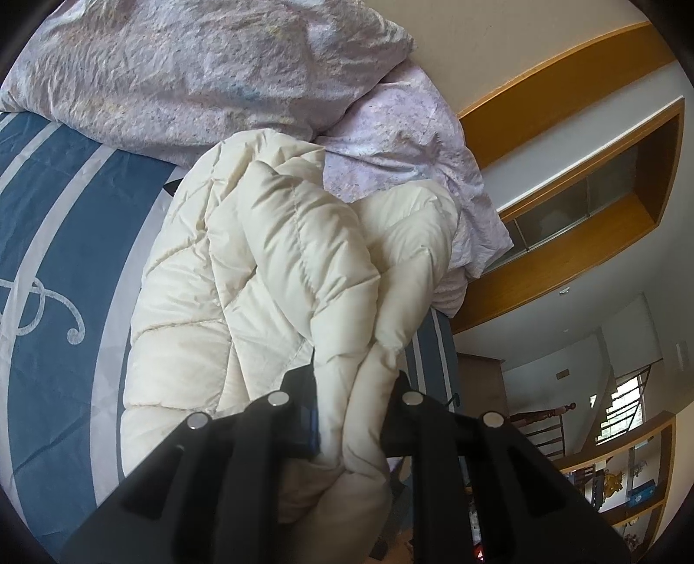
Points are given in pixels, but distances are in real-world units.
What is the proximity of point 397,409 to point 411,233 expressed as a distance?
3.09 inches

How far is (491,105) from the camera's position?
39.6 centimetres

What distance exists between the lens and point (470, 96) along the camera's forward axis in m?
0.397

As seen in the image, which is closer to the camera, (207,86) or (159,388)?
(159,388)

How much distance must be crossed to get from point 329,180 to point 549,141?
0.584 m

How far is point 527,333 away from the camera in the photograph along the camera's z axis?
2.155 metres

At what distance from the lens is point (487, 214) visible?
542 mm

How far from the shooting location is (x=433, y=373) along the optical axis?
565mm

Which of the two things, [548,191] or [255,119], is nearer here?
[255,119]

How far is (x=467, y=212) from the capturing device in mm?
494

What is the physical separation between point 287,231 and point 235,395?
85mm

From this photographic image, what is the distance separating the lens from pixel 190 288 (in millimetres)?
130

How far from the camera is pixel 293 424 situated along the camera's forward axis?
70 mm

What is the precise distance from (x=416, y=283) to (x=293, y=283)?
0.165 ft

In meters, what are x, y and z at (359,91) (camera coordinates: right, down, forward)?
(0.021, -0.289, 0.327)

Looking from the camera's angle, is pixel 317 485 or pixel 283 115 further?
pixel 283 115

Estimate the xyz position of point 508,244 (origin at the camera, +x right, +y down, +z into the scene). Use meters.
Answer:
(0.480, -0.113, 0.675)
